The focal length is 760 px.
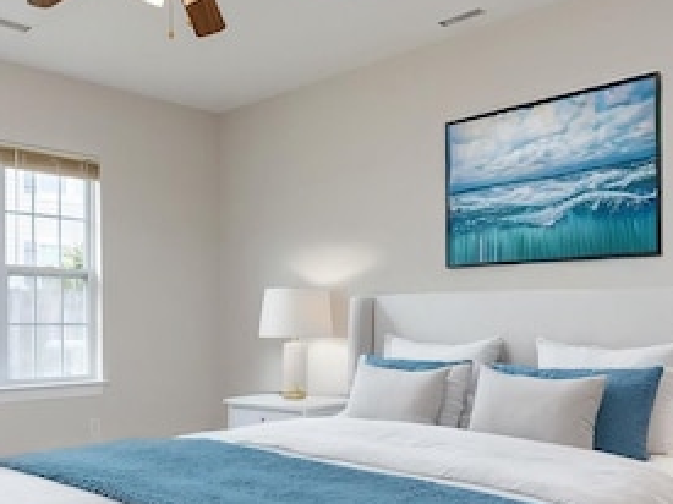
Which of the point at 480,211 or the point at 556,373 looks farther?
the point at 480,211

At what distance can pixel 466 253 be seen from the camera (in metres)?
4.21

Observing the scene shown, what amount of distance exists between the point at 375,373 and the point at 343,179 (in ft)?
5.07

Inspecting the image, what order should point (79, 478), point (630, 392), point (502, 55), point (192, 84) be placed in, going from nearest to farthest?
point (79, 478)
point (630, 392)
point (502, 55)
point (192, 84)

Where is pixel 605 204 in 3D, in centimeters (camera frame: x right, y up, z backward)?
(121, 20, -376)

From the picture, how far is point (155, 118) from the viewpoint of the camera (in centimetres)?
518

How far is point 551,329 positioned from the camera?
371 cm

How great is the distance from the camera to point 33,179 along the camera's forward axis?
14.8 feet

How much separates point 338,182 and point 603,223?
5.42ft

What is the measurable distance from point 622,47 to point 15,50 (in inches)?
122

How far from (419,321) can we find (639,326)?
3.66ft

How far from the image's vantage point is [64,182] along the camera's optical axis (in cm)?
469

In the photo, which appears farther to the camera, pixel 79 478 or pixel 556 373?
pixel 556 373

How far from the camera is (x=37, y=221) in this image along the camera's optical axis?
4524 mm

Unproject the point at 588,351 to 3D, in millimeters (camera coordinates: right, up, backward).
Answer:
(1062, -445, -3455)

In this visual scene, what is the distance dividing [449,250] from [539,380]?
1.27m

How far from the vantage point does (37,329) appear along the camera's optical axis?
4477mm

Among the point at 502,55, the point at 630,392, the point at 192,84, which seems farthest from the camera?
the point at 192,84

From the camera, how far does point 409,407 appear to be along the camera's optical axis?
3.46m

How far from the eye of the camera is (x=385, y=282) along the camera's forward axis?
14.9ft

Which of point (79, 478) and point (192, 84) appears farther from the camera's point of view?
point (192, 84)

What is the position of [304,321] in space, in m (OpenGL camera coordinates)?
(-0.21, -0.43, -4.57)

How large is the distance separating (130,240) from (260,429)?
2.10m
